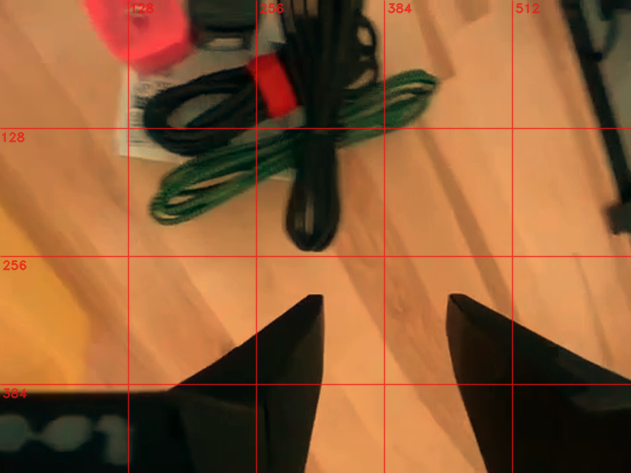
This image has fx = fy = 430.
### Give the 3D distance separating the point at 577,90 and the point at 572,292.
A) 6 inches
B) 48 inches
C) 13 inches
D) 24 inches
A

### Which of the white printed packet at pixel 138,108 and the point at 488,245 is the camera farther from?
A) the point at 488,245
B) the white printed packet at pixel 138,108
A

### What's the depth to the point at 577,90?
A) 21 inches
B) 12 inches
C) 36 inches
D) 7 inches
B

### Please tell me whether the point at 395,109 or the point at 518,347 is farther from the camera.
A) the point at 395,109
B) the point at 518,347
A

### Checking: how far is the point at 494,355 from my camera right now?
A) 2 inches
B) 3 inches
B

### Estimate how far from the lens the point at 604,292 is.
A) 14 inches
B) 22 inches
A

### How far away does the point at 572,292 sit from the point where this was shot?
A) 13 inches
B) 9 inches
A

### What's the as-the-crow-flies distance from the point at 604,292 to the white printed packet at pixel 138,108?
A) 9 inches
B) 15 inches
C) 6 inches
B

